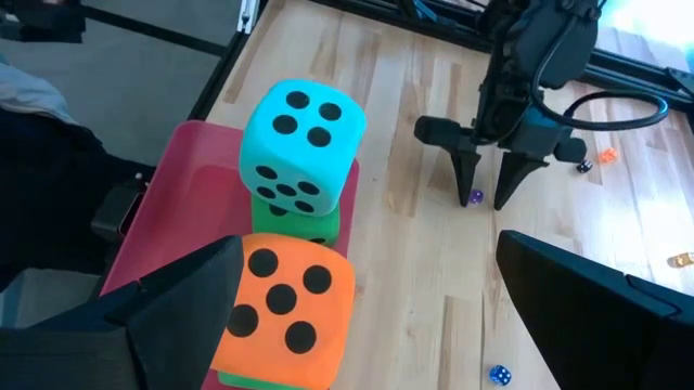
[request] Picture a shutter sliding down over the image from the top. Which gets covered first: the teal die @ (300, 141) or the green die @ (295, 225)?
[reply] The teal die.
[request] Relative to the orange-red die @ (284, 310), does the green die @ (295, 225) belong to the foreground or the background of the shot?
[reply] The background.
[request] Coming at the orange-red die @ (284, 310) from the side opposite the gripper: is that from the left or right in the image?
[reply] Left.
